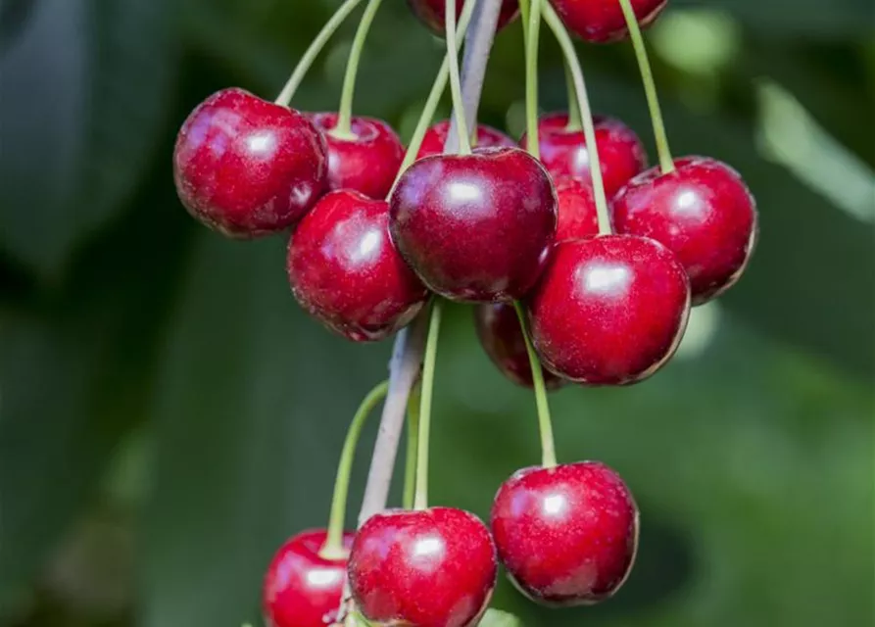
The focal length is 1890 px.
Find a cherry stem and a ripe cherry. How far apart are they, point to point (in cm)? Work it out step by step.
Cherry stem: pixel (427, 407), depth ~ 27.9 cm
Ripe cherry: pixel (475, 222), depth ~ 26.2 cm
Offset across the image ~ 2.7 cm
Depth offset = 27.9 - 26.2 = 1.7 cm
Total distance = sqrt(offset across the image**2 + depth offset**2) = sqrt(2.7**2 + 1.7**2) = 3.2 cm
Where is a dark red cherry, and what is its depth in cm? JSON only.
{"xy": [608, 310], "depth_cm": 27.1}
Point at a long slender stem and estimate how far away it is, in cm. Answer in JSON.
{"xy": [345, 471], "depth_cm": 29.6}
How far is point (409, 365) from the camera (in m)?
0.286
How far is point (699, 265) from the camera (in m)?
0.291
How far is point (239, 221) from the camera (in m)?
0.292
